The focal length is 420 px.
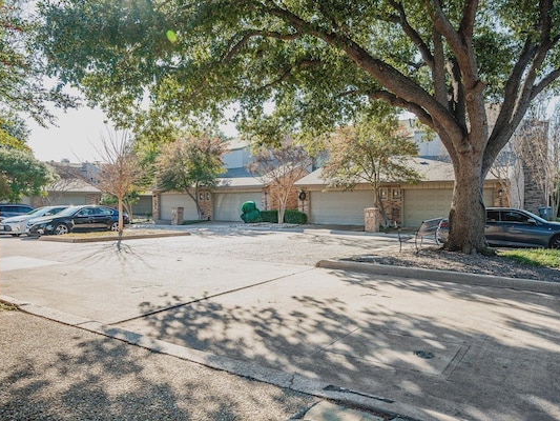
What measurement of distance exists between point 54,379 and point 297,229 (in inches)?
777

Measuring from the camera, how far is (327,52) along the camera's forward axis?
11.9 m

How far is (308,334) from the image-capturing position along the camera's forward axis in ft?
16.3

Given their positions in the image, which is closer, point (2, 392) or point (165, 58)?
point (2, 392)

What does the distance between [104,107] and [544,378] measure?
36.2ft

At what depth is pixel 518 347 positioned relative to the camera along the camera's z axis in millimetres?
4447

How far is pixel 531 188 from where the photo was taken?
24.9 meters

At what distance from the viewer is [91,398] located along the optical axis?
10.9 feet

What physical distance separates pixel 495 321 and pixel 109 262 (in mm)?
9040

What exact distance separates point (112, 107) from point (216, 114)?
3.06 meters

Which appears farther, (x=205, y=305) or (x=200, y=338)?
(x=205, y=305)

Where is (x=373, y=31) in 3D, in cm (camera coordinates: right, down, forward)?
(304, -581, 1353)

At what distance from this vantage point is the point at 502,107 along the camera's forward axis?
11046 mm

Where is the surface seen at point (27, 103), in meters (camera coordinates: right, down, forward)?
(-4.83, -2.05, 8.25)

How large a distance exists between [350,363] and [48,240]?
16192 millimetres

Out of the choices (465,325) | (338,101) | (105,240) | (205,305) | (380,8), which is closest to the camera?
(465,325)

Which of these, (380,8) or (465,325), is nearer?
(465,325)

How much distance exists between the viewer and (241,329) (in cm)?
516

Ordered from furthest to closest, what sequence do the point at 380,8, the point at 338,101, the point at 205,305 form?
1. the point at 338,101
2. the point at 380,8
3. the point at 205,305

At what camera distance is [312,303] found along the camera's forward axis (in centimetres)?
642

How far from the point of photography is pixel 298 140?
14.6 metres

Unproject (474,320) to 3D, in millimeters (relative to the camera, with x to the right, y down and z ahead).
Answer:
(2562, 1447, 5445)

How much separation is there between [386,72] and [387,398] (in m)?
8.63
